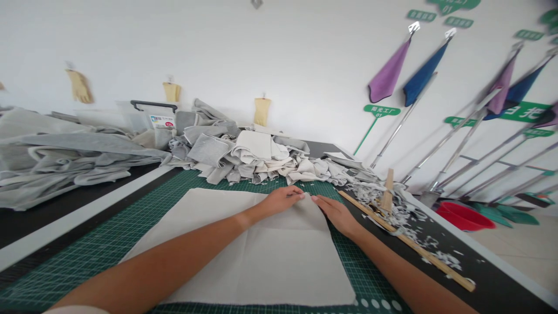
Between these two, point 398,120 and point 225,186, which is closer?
point 225,186

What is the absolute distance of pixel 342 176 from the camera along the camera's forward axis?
0.593 meters

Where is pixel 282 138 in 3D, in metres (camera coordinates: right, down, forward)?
(0.032, -0.117, 0.678)

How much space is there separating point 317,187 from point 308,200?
0.529ft

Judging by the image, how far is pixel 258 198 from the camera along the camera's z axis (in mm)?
425

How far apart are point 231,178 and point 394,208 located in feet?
1.948

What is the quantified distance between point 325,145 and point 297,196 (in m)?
0.984

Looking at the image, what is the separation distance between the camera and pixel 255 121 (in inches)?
46.90

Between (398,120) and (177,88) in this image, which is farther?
(398,120)

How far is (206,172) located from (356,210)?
56.7cm

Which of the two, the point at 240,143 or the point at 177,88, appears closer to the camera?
the point at 240,143

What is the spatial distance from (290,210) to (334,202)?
129mm

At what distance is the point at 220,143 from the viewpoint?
20.26 inches

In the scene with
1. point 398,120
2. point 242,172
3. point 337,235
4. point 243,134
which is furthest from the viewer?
point 398,120

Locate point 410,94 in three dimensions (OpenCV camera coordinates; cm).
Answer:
(103.4, -62.7, 103.0)

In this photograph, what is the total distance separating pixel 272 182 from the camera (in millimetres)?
525

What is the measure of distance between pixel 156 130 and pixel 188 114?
0.167 metres

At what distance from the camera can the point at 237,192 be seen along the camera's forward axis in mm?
436

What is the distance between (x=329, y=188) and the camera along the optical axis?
1.770 ft

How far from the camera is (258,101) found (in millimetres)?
1099

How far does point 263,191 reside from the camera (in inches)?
18.64

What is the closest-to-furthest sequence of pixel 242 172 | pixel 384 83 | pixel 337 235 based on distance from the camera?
pixel 337 235, pixel 242 172, pixel 384 83

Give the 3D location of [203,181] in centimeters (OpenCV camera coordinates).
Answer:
(-26.2, 12.2, 48.2)
